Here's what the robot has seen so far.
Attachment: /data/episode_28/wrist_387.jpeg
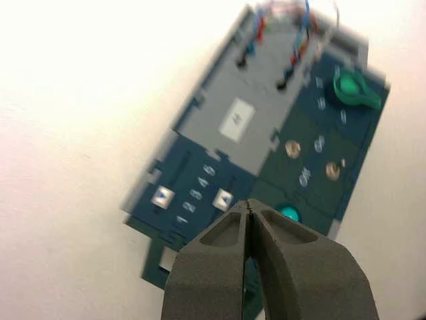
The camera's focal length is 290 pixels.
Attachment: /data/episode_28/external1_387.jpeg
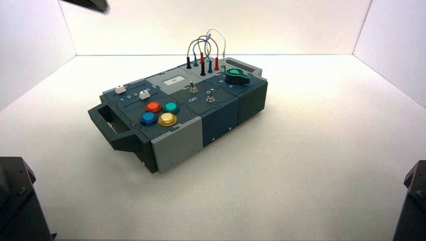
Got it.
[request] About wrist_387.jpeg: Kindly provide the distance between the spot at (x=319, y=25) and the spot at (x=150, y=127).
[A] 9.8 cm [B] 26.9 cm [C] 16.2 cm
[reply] [B]
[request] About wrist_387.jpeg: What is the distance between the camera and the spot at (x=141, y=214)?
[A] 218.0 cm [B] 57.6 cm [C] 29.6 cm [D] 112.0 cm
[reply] [C]
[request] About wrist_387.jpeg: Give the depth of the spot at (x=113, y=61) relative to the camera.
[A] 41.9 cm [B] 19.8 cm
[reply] [A]
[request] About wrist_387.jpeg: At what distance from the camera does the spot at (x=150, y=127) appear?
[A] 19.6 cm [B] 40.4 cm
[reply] [B]
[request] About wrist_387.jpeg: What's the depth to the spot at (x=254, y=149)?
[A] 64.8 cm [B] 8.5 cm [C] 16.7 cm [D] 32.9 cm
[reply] [D]
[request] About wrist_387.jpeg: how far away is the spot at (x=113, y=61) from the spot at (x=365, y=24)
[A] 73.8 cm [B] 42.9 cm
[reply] [B]
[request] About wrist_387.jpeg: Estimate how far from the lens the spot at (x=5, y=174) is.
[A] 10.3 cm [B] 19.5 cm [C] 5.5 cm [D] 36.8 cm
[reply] [D]
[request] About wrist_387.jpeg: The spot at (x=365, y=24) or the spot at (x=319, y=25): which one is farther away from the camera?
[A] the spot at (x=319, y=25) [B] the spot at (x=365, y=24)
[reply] [B]
